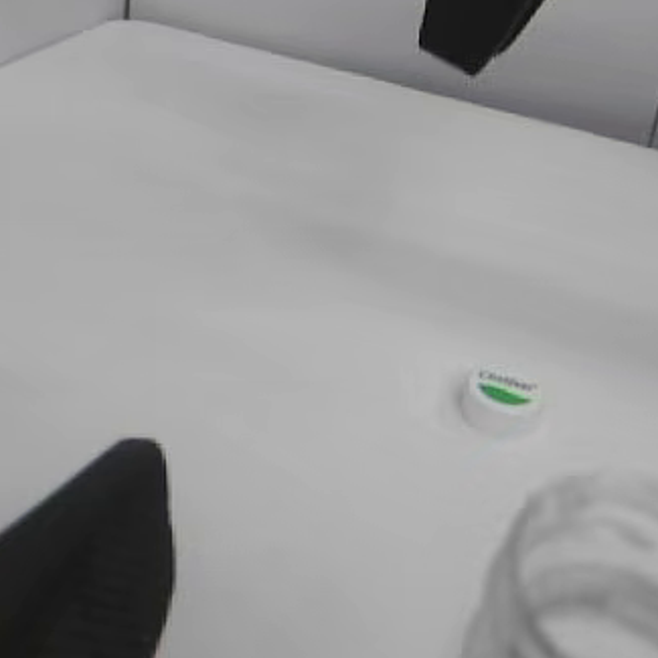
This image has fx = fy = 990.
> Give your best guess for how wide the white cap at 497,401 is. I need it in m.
approx. 0.030m
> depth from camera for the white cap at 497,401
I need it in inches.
approx. 14.0in
